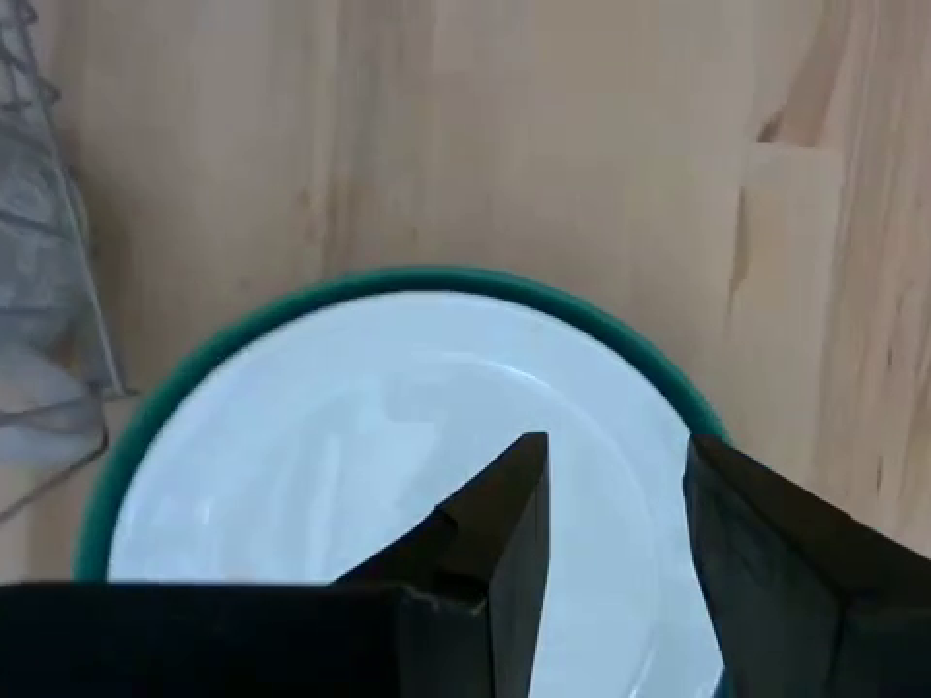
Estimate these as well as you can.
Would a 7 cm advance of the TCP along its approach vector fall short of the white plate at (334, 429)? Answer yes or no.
yes

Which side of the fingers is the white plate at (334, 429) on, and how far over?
Probably 3.4 in left.

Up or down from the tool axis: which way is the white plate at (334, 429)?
Move the gripper down.

